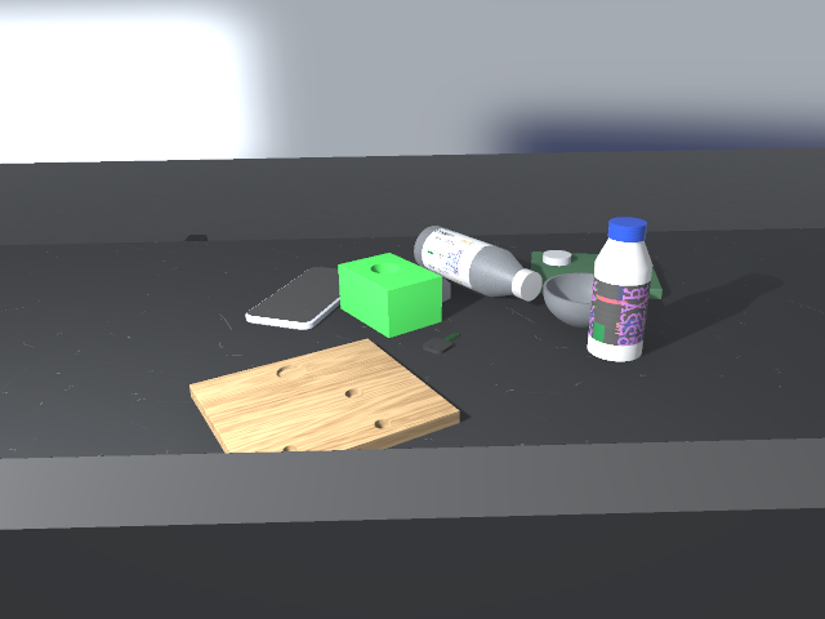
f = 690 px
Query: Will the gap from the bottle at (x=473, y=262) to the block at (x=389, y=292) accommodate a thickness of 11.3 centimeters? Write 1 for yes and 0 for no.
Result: 0
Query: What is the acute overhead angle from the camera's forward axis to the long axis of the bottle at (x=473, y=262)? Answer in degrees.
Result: 36°
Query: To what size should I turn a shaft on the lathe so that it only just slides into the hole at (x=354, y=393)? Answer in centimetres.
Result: 1.5 centimeters
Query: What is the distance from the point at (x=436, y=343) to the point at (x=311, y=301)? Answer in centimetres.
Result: 15.6 centimeters
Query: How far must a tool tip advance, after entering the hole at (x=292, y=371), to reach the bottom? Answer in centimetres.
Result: 0.3 centimeters
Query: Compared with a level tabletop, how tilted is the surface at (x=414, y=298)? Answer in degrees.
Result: 90°
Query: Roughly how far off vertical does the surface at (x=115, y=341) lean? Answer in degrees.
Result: 90°
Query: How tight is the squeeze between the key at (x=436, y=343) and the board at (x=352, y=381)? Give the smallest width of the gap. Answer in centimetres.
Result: 4.1 centimeters
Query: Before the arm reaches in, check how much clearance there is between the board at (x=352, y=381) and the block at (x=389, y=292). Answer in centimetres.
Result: 2.9 centimeters
